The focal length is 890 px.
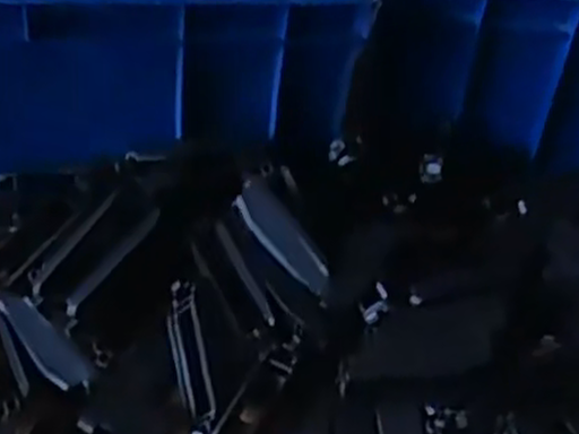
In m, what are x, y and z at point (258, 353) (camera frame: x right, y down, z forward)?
(-0.013, 0.059, 0.382)

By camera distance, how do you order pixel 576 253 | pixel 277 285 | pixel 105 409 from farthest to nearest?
pixel 576 253
pixel 277 285
pixel 105 409

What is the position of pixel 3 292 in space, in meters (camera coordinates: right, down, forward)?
(-0.136, 0.036, 0.422)

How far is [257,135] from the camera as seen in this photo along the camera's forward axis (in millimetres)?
475

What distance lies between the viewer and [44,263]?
0.419 metres

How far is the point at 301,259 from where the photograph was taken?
41.6cm

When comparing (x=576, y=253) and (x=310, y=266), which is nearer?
(x=310, y=266)

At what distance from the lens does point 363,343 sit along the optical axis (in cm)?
38.8

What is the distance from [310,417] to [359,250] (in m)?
0.091

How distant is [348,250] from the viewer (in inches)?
16.63

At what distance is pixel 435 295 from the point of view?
405 millimetres

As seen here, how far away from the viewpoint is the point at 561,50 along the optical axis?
1.575 feet

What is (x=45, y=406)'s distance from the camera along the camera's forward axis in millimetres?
362

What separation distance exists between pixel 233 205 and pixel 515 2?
0.183 m

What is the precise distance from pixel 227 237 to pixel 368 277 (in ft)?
0.225

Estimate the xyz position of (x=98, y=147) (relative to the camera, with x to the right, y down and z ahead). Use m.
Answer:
(-0.103, -0.038, 0.481)

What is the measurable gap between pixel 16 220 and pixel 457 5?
25.2 cm

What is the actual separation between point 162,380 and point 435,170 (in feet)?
0.644

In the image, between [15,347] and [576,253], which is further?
[576,253]

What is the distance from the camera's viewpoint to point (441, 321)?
1.301 feet

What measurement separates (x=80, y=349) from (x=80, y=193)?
0.098m

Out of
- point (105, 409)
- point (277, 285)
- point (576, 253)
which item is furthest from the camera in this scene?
point (576, 253)

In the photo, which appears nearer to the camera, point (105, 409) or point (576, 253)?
point (105, 409)
